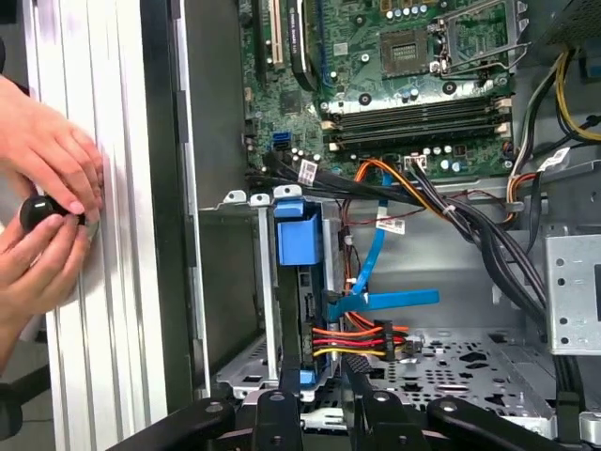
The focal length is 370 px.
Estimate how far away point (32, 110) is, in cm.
41.1
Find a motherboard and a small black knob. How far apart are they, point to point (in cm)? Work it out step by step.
Motherboard: pixel (401, 82), depth ≈ 34.1 cm
Small black knob: pixel (36, 209), depth ≈ 39.7 cm
Difference in the image plane ≈ 39.3 cm
Depth difference = 39.7 - 34.1 = 5.6 cm
Total distance = sqrt(difference in the image plane^2 + depth difference^2) = sqrt(39.3^2 + 5.6^2) = 39.7 cm
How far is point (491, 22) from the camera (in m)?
0.320
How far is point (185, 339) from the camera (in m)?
0.223
